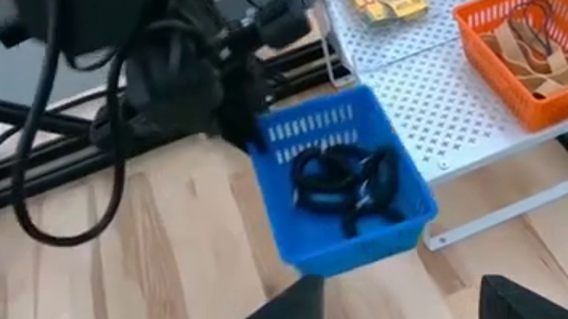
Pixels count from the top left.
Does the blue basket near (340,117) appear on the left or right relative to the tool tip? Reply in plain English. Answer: Left.
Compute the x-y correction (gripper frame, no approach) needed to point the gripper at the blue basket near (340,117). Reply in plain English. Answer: Move the gripper 2.4 centimeters left and 3.3 centimeters down.
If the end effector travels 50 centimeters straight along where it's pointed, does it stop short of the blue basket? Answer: No.
